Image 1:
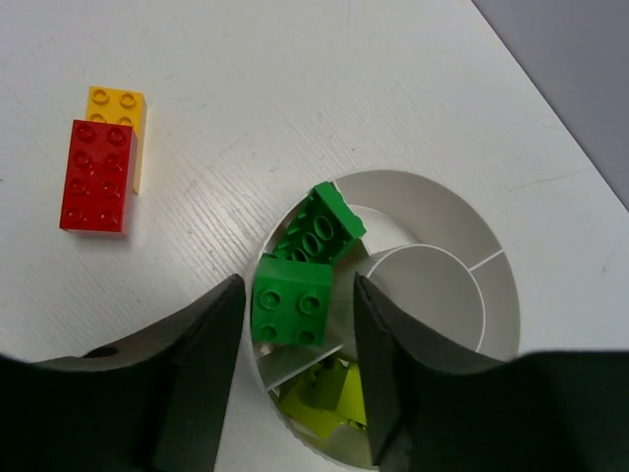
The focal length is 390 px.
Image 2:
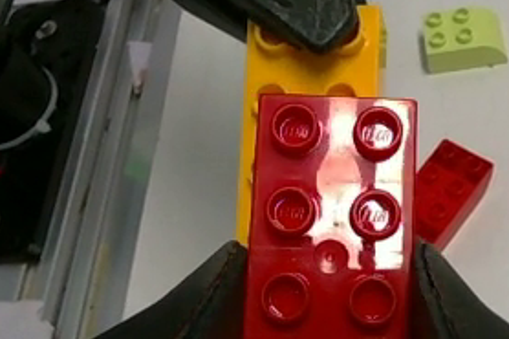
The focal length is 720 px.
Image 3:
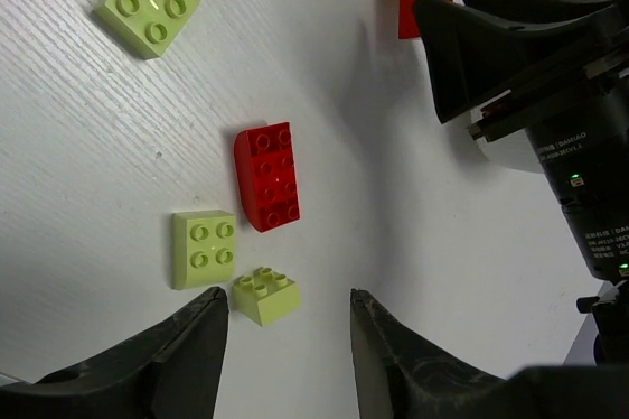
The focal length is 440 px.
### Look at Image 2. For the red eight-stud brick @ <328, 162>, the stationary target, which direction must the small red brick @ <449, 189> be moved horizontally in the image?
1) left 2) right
1)

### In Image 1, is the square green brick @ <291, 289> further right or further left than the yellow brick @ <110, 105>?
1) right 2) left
1)

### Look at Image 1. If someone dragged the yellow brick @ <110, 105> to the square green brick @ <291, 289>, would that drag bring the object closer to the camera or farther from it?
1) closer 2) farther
1)

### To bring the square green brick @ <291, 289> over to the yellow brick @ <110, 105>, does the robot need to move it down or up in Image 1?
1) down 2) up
2)

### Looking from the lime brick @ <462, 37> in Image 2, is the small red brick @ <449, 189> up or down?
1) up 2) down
2)

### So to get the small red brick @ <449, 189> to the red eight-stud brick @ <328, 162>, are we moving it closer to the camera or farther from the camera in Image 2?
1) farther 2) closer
2)

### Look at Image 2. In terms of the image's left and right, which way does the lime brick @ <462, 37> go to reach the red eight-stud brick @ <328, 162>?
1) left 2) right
1)

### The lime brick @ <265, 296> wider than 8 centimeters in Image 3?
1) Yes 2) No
2)

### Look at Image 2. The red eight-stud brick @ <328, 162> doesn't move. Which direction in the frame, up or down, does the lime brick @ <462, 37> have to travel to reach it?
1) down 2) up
1)

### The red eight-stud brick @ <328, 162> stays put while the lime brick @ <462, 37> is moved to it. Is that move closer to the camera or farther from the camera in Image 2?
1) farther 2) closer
2)

